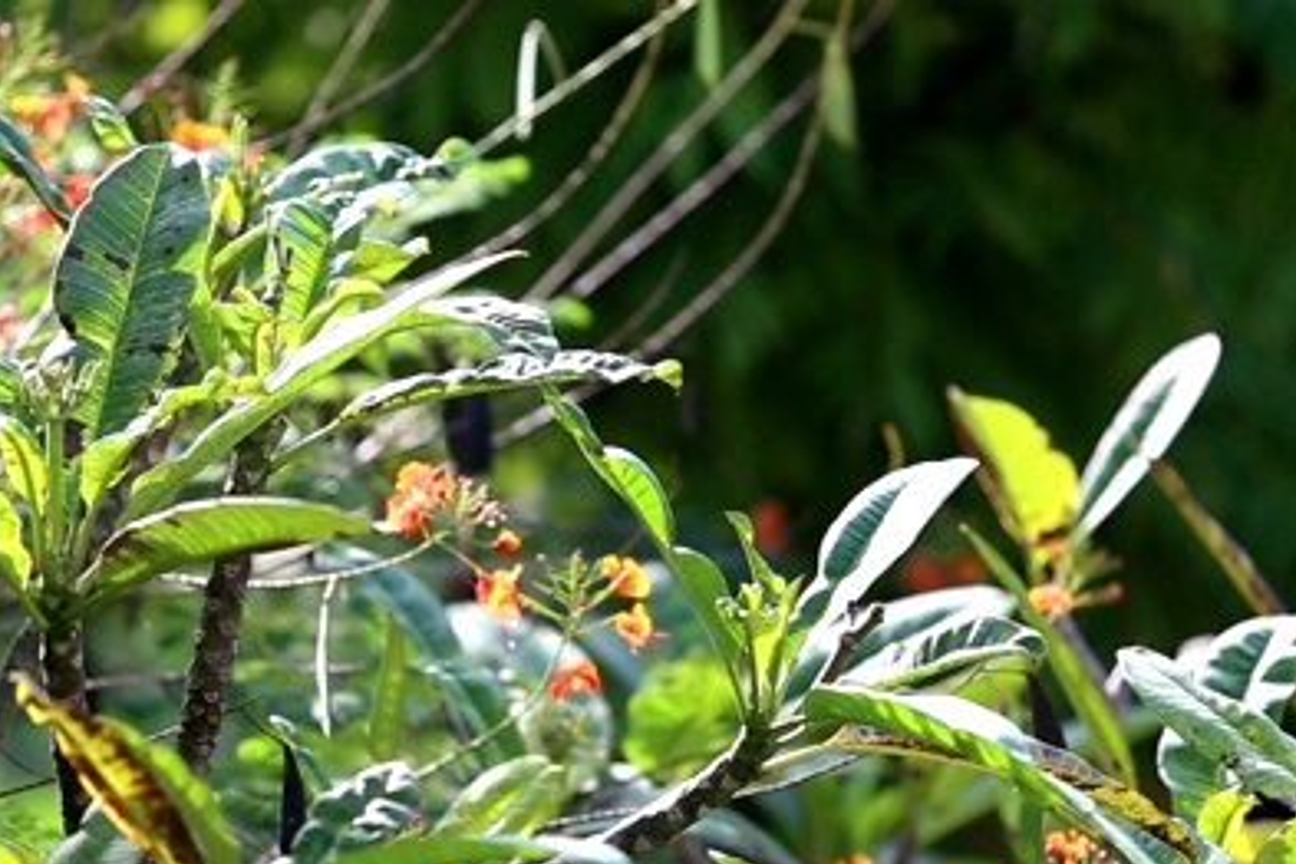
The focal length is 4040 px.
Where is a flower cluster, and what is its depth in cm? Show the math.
Location: (512, 585)
Edge pixels: (397, 483), (644, 648)
Span in the image = √((644 - 397)² + (648 - 483)²) = 297 px
Physical span ≈ 14.1 cm
Depth = focal length · physical span / span in the image = 4040 · 14.1 / 297 = 191.8 cm
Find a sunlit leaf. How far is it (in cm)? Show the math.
Location: (130, 278)
Edge pixels: (97, 433), (159, 146)
Span in the image = √((159 - 97)² + (433 - 146)²) = 294 px
Physical span ≈ 12.9 cm
Depth = focal length · physical span / span in the image = 4040 · 12.9 / 294 = 177.3 cm
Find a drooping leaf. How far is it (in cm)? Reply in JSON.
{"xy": [440, 859], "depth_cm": 158.3}
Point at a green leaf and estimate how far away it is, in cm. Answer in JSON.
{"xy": [1047, 793], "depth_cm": 165.4}
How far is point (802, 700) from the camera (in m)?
1.715
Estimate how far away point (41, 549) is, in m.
1.674
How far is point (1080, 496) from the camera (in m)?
2.444
